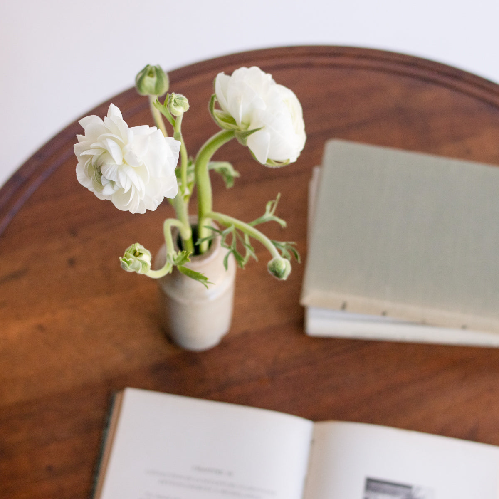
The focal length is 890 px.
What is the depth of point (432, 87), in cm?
82.2
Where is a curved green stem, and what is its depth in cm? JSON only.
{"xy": [181, 194], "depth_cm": 53.8}
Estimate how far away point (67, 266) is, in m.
0.738
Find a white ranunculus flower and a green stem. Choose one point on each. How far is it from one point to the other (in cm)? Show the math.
White ranunculus flower: pixel (126, 162), depth ~ 46.2 cm
Green stem: pixel (206, 181), depth ~ 55.5 cm
Difference in the image plane ~ 3.7 cm
Depth difference = 55.5 - 46.2 = 9.3 cm
Distance = sqrt(difference in the image plane**2 + depth difference**2) = sqrt(3.7**2 + 9.3**2) = 10.0 cm
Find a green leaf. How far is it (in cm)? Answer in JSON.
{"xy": [270, 214], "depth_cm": 55.5}
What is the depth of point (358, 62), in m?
0.832
